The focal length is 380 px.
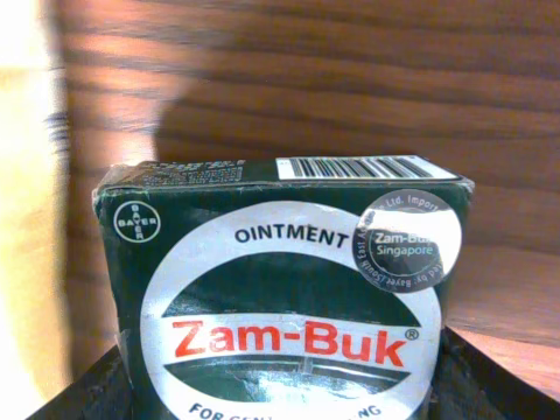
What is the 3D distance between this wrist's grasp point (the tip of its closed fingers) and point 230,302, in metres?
0.03

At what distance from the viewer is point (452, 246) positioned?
0.214ft

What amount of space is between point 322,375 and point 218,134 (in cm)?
5.4

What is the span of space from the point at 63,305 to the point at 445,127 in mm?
107

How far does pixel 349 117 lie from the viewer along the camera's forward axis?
82 mm

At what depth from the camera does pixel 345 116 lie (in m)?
0.08

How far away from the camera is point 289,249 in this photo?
0.07 meters

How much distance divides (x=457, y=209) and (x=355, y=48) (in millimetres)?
38

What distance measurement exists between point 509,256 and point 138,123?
92 millimetres

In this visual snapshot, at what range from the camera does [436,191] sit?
62 mm

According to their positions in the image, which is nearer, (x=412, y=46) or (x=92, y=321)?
(x=412, y=46)

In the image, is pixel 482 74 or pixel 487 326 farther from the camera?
pixel 487 326

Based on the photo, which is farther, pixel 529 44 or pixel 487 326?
pixel 487 326

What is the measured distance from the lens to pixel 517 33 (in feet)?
0.25

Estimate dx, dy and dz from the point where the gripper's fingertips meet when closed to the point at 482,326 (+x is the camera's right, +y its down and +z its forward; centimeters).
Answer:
(5.5, -0.5, 0.3)

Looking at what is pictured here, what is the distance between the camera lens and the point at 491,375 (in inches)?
2.53

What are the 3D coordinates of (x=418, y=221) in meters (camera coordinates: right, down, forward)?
(0.023, 0.002, 0.063)

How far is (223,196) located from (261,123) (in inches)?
1.09

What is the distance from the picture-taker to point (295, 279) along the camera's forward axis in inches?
2.61

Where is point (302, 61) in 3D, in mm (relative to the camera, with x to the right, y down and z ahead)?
(5, -31, 78)

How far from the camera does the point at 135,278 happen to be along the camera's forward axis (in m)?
0.07

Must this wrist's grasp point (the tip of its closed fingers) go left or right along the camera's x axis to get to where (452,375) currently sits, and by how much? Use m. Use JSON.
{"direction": "right", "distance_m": 0.034}

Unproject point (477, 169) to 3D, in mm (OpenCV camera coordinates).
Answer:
(44, -9, 85)
